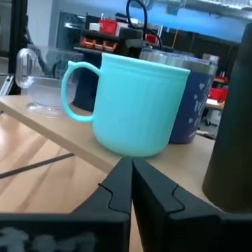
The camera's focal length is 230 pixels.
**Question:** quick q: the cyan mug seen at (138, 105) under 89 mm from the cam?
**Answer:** no

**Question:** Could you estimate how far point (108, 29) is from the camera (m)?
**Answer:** 2.411 m

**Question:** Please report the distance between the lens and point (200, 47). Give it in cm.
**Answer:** 491.6 cm

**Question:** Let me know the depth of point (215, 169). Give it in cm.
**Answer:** 18.2 cm

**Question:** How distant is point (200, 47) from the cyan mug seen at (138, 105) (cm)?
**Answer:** 523.2 cm

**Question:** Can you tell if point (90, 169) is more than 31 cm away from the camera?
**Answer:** yes

